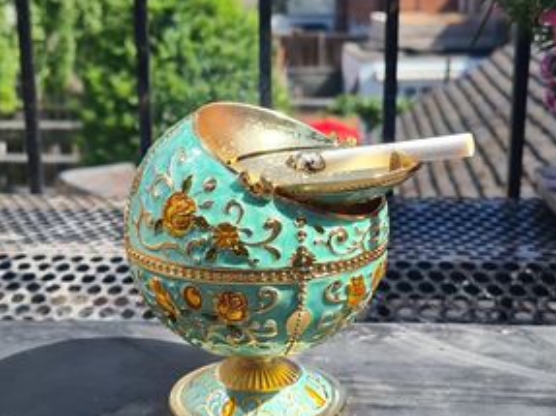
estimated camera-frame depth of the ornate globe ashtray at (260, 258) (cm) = 45.4
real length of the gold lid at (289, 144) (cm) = 8.0
